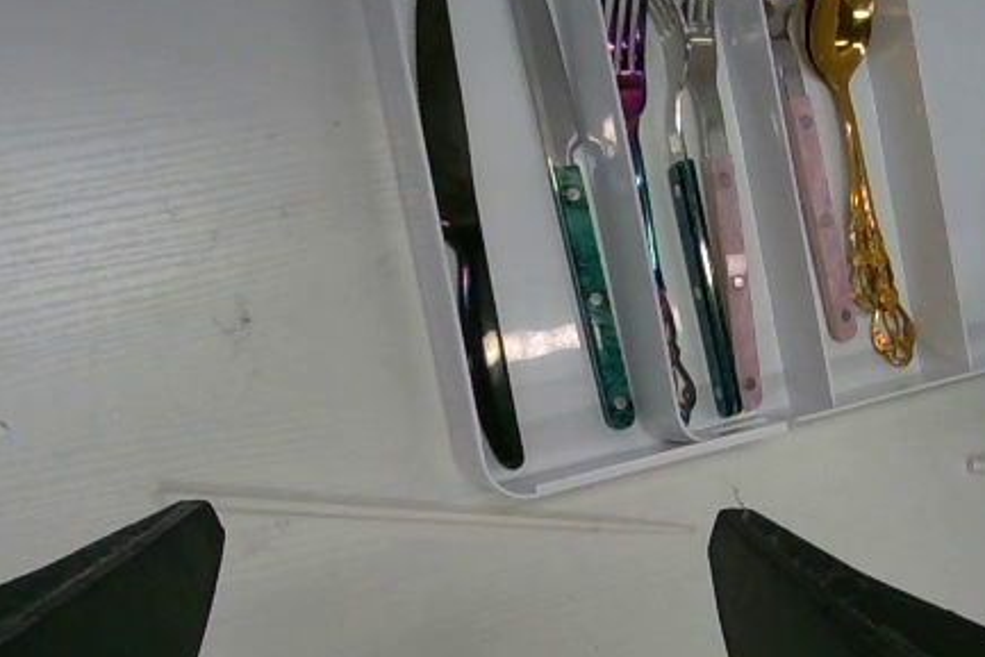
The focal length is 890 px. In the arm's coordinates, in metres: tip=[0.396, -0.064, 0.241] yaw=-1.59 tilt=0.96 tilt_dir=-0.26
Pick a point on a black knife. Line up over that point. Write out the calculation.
Black knife: at (440, 89)
Spot straight below the gripper: (310, 485)
Offset right in the picture ≈ 0.049 m
Offset up in the picture ≈ 0.163 m
Picture right, in the arm's axes = (cos(yaw), sin(yaw)) = (cos(-1.59), sin(-1.59)) = (-0.019, -1.000)
Picture up, in the arm's axes = (-sin(yaw), cos(yaw)) = (1.000, -0.019)
Move = offset right × picture right + offset up × picture up = 0.049 × (-0.019, -1.000) + 0.163 × (1.000, -0.019) = (0.162, -0.052) m
New position = tip + move = (0.396, -0.064) + (0.162, -0.052) = (0.558, -0.116) m
Distance to move = √(0.162² + (-0.052)²) = 0.170 m
Lined up before moving (within 0.02 m)? 0.170 ≥ 0.02, so no
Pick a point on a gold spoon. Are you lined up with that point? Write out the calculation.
Gold spoon: at (842, 10)
Spot straight below the gripper: (310, 485)
Offset right in the picture ≈ 0.231 m
Offset up in the picture ≈ 0.214 m
Picture right, in the arm's axes = (cos(yaw), sin(yaw)) = (cos(-1.59), sin(-1.59)) = (-0.019, -1.000)
Picture up, in the arm's axes = (-sin(yaw), cos(yaw)) = (1.000, -0.019)
Move = offset right × picture right + offset up × picture up = 0.231 × (-0.019, -1.000) + 0.214 × (1.000, -0.019) = (0.210, -0.235) m
New position = tip + move = (0.396, -0.064) + (0.210, -0.235) = (0.606, -0.299) m
Distance to move = √(0.210² + (-0.235)²) = 0.315 m
Lined up (within 0.02 m)? 0.315 ≥ 0.02, so no
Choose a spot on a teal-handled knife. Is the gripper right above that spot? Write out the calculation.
Teal-handled knife: at (540, 46)
Spot straight below the gripper: (310, 485)
Offset right in the picture ≈ 0.092 m
Offset up in the picture ≈ 0.186 m
Picture right, in the arm's axes = (cos(yaw), sin(yaw)) = (cos(-1.59), sin(-1.59)) = (-0.019, -1.000)
Picture up, in the arm's axes = (-sin(yaw), cos(yaw)) = (1.000, -0.019)
Move = offset right × picture right + offset up × picture up = 0.092 × (-0.019, -1.000) + 0.186 × (1.000, -0.019) = (0.184, -0.096) m
New position = tip + move = (0.396, -0.064) + (0.184, -0.096) = (0.580, -0.160) m
Distance to move = √(0.184² + (-0.096)²) = 0.208 m
Lined up (within 0.02 m)? 0.208 ≥ 0.02, so no
